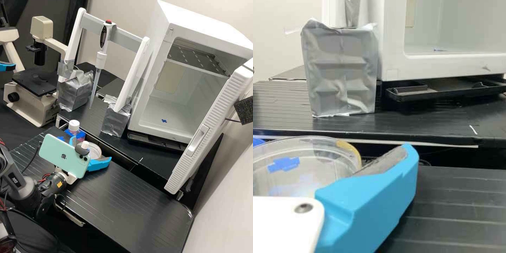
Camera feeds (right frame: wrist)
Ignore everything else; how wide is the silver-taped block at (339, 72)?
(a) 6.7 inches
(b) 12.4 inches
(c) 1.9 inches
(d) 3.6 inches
d
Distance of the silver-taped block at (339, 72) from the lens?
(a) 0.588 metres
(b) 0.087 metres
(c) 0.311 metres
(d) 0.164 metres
c
